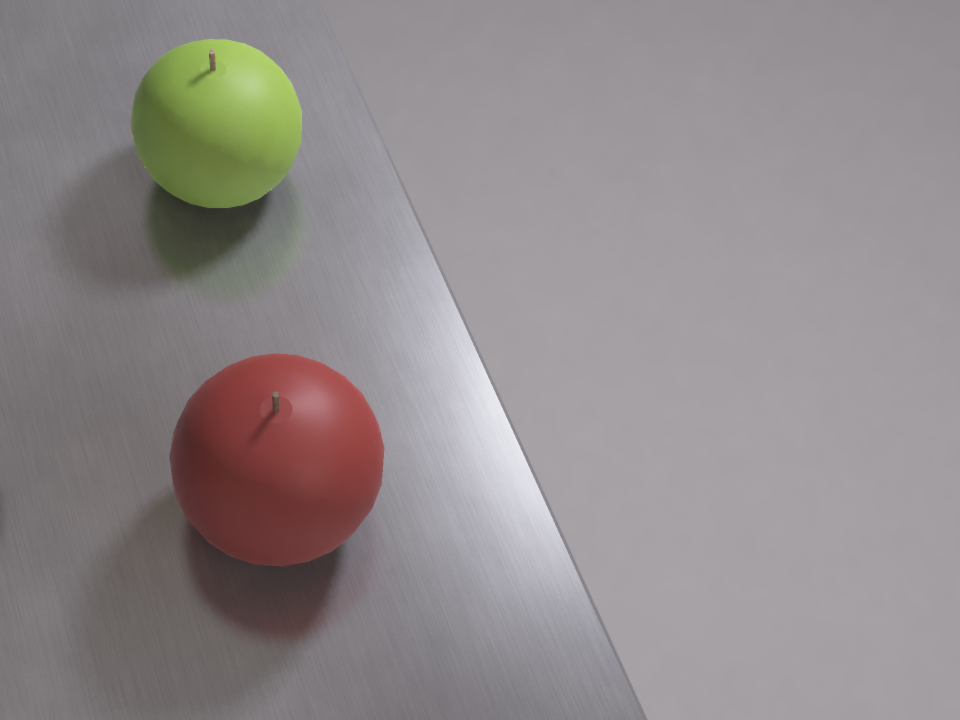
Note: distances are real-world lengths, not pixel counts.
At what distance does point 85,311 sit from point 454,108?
119.7 centimetres

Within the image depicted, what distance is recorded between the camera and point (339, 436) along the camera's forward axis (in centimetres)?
51.9

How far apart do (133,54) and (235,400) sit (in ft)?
0.825

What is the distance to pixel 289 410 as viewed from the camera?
51.6 cm

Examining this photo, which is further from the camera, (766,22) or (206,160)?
(766,22)

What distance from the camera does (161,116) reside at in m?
0.603

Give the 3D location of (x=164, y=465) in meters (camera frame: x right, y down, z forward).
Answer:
(-0.125, 0.042, 0.581)

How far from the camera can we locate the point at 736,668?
141.7 cm

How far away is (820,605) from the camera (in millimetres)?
1462

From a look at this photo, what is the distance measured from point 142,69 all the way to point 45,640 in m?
0.285

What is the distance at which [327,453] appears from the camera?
514 mm

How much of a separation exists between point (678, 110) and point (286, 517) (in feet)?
4.524

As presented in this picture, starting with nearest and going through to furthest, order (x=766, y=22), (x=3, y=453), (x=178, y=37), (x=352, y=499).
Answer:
(x=352, y=499)
(x=3, y=453)
(x=178, y=37)
(x=766, y=22)

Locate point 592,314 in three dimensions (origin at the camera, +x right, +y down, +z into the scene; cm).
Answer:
(12.5, -5.1, 162.6)

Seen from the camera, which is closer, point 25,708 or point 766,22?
point 25,708

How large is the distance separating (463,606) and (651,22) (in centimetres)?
144.3

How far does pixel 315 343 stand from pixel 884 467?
1069mm

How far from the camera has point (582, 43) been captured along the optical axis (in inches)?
72.88

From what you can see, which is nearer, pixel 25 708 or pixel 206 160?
pixel 25 708

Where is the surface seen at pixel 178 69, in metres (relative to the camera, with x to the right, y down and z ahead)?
(-0.125, -0.120, 0.607)

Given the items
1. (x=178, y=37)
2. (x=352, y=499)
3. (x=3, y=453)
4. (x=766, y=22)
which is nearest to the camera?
(x=352, y=499)

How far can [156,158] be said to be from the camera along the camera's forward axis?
24.06 inches

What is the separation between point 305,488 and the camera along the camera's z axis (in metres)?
0.511
